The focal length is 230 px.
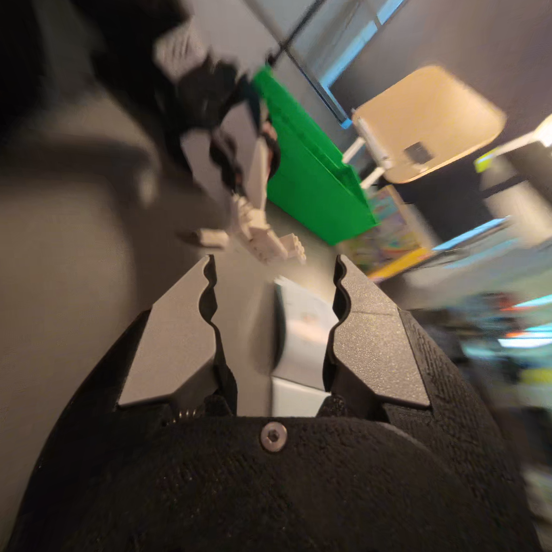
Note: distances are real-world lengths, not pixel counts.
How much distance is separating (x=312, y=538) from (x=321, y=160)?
597mm

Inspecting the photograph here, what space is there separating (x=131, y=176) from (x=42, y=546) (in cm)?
24.3

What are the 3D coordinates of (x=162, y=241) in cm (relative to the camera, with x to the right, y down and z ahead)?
(-10.1, -3.0, 20.5)

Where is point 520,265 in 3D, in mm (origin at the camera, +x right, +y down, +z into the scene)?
(4240, -187, 4021)

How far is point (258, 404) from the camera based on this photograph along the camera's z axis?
0.20m

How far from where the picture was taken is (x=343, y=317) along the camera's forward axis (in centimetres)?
9.3

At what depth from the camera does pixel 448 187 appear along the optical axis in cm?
172.3

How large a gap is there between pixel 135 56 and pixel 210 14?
2.76 meters

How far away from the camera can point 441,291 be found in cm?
472.0

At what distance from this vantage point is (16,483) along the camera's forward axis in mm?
97

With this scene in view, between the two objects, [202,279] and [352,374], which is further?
[202,279]

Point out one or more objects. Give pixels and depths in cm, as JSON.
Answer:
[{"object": "white lego assembly", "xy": [262, 239], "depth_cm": 15.3}]

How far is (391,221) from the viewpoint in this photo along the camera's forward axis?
1.642ft

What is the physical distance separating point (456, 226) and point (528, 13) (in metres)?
1.27

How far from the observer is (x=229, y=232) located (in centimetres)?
27.7

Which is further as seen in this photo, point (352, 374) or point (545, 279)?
point (545, 279)

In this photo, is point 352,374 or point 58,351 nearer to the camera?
point 352,374

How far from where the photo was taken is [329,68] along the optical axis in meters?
2.37
